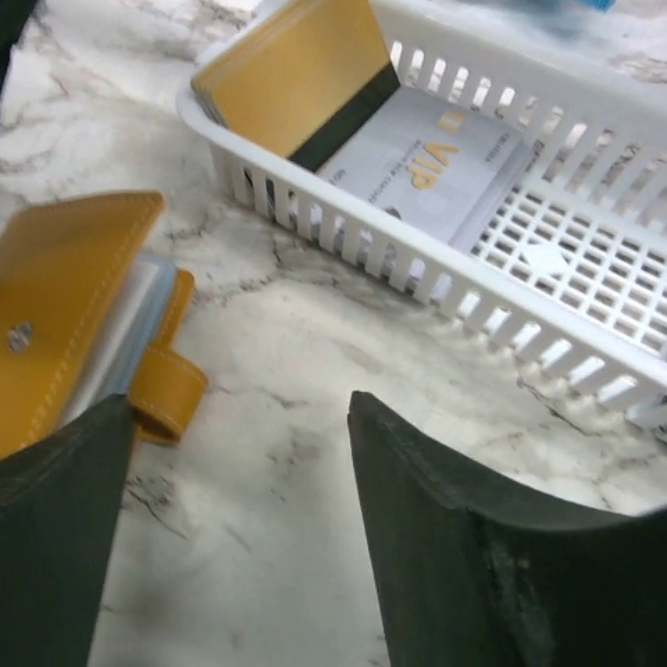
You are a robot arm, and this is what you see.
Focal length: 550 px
If a hook dragged the white basket at (582, 277) horizontally until it lined up with the picture's centre, would it move left or right? Answer: Left
Does moving the white basket at (582, 277) to the image centre require increasing its x-coordinate? Answer: No
